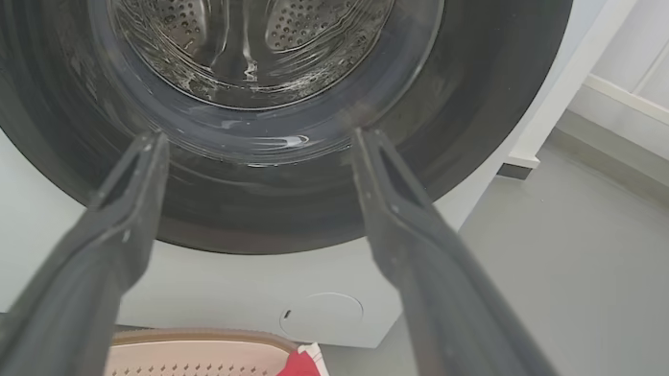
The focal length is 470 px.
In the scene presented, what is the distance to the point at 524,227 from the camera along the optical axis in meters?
1.240

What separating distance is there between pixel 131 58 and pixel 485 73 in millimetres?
323

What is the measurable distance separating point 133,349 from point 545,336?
0.761 meters

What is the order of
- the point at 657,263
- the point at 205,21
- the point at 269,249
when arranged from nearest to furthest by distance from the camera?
the point at 205,21 < the point at 269,249 < the point at 657,263

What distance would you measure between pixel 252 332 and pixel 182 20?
0.345m

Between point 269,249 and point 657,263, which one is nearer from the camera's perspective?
point 269,249

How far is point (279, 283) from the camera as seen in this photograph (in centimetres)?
61.4

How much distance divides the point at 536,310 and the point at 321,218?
2.259 ft

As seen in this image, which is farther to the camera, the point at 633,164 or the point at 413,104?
the point at 633,164

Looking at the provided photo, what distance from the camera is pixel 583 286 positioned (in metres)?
1.137

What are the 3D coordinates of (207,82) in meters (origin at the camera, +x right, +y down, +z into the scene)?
(-0.130, -0.108, 0.464)

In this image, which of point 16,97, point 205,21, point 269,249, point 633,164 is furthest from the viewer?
point 633,164

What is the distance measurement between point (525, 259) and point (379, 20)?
84.4 cm

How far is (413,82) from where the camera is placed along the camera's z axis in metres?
0.448

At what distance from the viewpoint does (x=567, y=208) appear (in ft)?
4.607

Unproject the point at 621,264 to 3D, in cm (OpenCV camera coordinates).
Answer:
(69.3, 18.0, 127.0)

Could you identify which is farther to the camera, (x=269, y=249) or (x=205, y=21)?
(x=269, y=249)

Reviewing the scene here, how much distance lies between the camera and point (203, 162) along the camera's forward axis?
457mm

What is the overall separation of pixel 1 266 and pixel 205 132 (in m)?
0.293

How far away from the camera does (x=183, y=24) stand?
0.421 metres

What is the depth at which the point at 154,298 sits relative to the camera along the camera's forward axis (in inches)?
23.21

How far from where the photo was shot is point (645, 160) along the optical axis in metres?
1.803

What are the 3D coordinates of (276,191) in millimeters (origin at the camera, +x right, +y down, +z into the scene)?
(-58, 3, 476)
